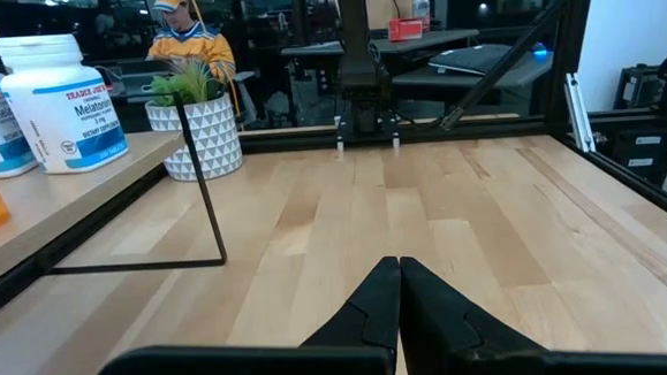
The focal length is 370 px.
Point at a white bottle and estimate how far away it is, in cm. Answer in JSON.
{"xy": [55, 92], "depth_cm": 22.5}
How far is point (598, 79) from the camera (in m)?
2.732
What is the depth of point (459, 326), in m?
0.065
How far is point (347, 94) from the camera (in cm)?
69.2
